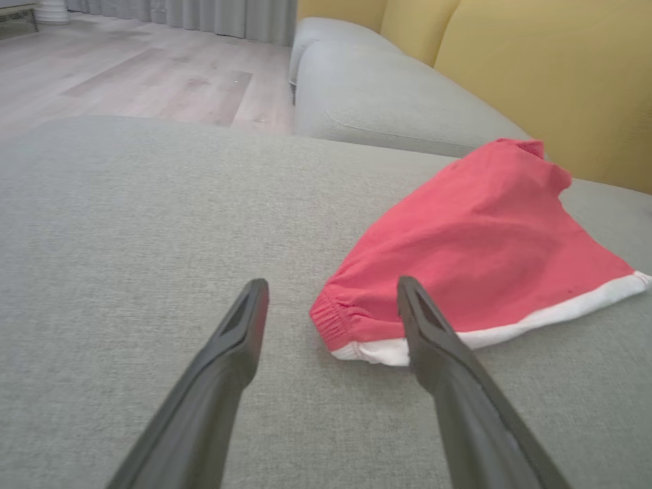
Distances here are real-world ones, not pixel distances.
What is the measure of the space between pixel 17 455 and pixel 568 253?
400 mm

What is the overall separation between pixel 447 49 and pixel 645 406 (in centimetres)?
161.1

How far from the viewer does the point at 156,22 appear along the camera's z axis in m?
3.249

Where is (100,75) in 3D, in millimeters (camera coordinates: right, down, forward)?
(-1172, -885, 1733)

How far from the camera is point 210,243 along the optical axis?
0.241 metres

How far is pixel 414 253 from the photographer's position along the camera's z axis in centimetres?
20.6

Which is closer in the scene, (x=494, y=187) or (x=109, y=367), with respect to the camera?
(x=109, y=367)

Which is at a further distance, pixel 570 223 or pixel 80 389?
pixel 570 223

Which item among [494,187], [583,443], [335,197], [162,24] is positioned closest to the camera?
[583,443]

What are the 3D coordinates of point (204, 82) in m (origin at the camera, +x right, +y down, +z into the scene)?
(-0.693, -0.922, 1.917)

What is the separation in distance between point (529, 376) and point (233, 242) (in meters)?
0.218

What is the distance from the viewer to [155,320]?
18.8 cm

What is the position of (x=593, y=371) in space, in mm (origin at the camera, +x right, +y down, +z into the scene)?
(181, 86, 212)

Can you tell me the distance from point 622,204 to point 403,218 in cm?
42.2

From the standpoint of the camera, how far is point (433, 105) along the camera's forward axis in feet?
2.565

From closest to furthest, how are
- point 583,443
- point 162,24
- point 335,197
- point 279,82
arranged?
1. point 583,443
2. point 335,197
3. point 279,82
4. point 162,24

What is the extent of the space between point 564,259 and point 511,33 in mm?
1080

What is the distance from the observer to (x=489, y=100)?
1.097m

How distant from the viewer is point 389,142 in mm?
674

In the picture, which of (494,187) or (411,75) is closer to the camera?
(494,187)

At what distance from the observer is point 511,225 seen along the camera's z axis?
240 millimetres

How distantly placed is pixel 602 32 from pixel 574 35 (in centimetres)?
8.5

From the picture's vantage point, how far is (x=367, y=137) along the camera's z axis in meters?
0.668
